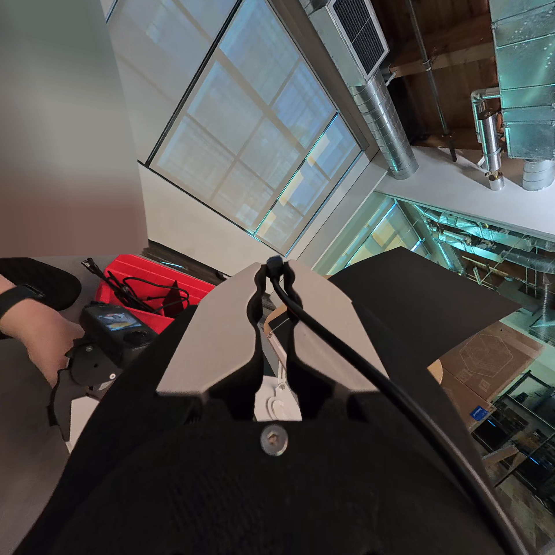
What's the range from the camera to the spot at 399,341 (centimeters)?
Close to 7.9 centimeters.

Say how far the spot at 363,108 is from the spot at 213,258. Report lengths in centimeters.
Straight line: 255.5 centimeters.

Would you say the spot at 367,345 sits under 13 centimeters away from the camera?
yes

